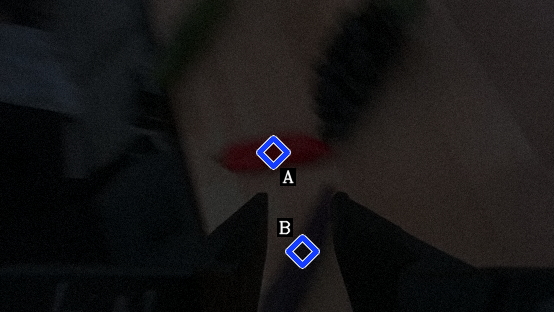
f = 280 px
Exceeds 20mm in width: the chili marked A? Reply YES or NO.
YES
